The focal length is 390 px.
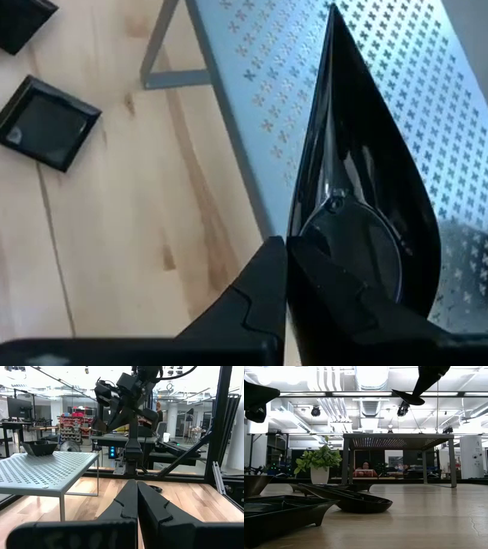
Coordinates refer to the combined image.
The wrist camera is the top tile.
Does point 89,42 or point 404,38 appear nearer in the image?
point 404,38

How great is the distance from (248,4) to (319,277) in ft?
0.693

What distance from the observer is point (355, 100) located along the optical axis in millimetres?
114

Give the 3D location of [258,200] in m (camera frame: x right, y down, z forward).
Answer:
(0.008, 0.010, 0.211)

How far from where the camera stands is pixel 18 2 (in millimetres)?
334

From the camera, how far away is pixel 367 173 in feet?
0.376

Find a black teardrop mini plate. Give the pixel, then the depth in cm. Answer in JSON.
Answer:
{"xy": [356, 134], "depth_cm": 11.4}

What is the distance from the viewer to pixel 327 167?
113mm

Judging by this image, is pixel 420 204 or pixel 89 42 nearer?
pixel 420 204

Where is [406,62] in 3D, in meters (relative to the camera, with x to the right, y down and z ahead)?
(0.121, -0.089, 0.288)

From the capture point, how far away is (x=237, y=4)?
0.789 ft

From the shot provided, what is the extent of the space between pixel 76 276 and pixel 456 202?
0.285 meters

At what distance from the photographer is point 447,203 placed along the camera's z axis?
0.264 m

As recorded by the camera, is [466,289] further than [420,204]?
Yes

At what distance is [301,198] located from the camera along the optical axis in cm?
11.1

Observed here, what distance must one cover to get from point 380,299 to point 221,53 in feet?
0.615

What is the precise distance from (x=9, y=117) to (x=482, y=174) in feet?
1.191

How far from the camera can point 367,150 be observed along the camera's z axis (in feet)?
0.376
